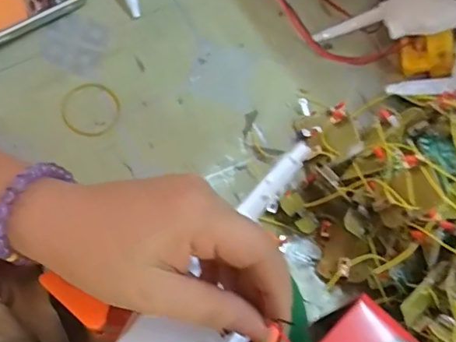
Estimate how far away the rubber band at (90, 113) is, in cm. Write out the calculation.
Edges: (60, 110), (121, 110)
Real size ~ 5.1 cm
Size in pixels = 121 - 60 = 61 px
Focal length ~ 480 px
Distance = focal length * real size / size in pixels = 480 * 5.1 / 61 = 40.1 cm
